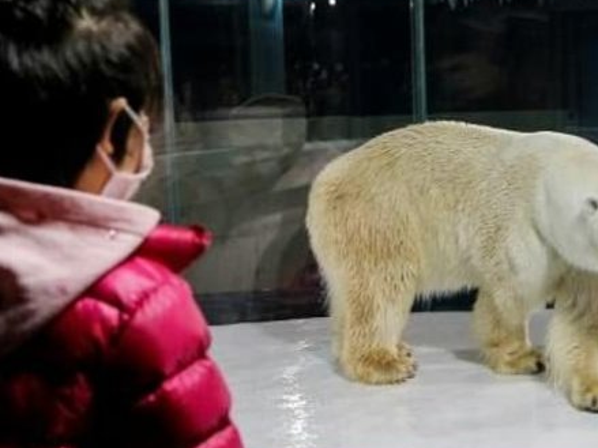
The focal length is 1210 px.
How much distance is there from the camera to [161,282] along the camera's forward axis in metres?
1.03

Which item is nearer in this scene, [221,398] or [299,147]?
[221,398]

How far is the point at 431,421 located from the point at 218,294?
11.6ft

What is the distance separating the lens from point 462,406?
126 inches

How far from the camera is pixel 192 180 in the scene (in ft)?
20.9

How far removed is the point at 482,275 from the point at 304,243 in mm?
3068

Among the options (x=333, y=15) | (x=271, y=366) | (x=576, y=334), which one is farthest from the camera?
(x=333, y=15)

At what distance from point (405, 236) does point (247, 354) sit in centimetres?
81

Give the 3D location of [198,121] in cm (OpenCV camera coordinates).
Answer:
(-52, -53, 635)

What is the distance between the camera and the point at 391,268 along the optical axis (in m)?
3.47

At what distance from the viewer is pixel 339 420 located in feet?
10.2

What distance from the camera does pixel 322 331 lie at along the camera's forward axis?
434 cm

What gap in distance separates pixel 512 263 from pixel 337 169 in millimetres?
612

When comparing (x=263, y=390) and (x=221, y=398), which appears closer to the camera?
(x=221, y=398)

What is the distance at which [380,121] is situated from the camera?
21.3 feet

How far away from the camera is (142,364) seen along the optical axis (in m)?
0.99

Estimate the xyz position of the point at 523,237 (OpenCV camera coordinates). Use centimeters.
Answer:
(62, 4, 332)

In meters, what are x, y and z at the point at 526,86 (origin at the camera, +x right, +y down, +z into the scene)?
(1.26, -0.76, 6.62)

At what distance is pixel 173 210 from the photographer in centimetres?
645

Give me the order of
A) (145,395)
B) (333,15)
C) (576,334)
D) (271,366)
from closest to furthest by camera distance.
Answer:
(145,395) < (576,334) < (271,366) < (333,15)

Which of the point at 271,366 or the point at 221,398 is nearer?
the point at 221,398

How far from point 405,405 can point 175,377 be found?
2.31 m

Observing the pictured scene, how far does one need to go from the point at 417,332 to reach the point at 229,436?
3308mm
